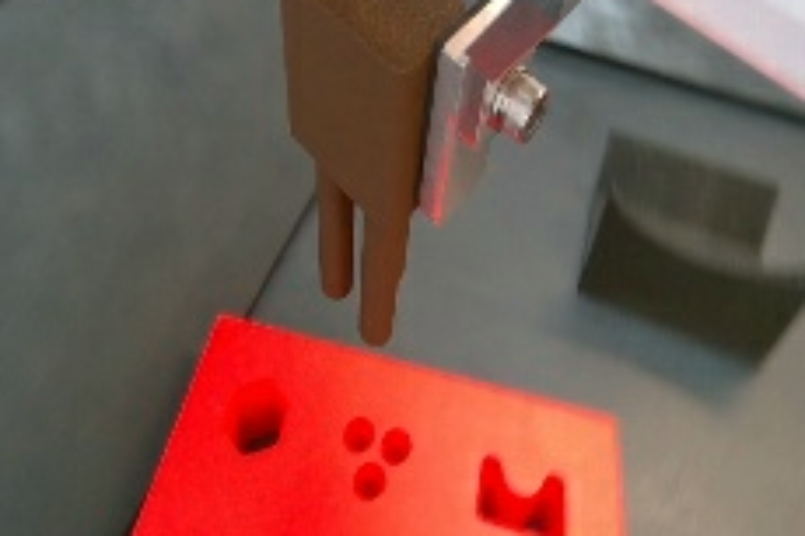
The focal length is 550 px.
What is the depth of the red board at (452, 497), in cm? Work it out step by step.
Real size ~ 23.7 cm
Edges: (148, 497), (621, 497)
Size in pixels = 621 - 148 = 473 px
Distance = focal length * real size / size in pixels = 550 * 23.7 / 473 = 27.6 cm
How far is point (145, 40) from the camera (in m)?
0.368
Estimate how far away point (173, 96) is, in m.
0.375
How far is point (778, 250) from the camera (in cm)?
41.1
